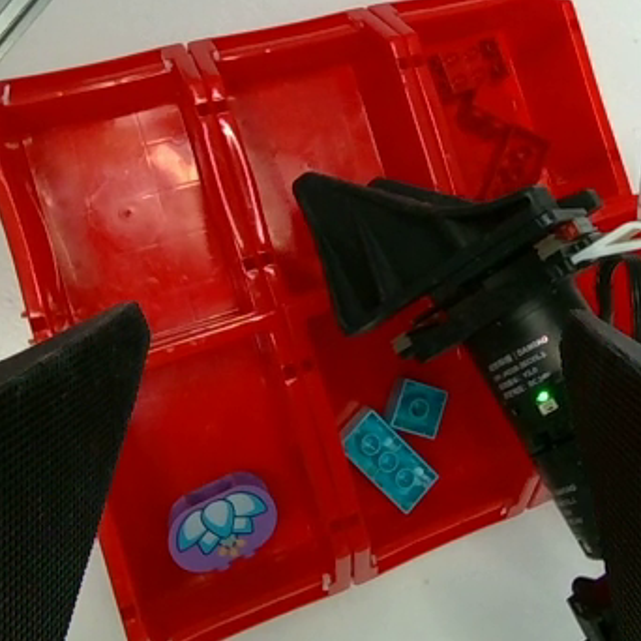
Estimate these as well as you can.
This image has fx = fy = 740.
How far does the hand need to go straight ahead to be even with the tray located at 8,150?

approx. 0.21 m

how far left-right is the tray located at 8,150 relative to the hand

left by 0.20 m

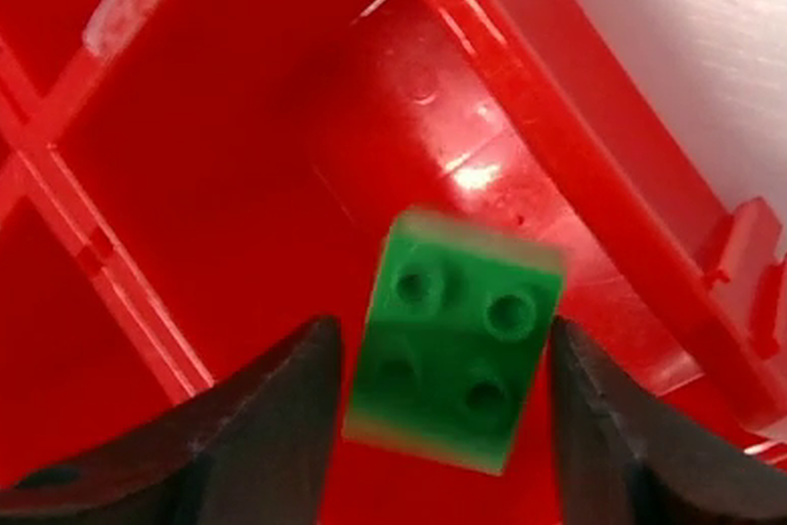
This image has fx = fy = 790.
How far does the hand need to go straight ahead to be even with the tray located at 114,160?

approx. 0.06 m

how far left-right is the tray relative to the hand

left by 0.08 m

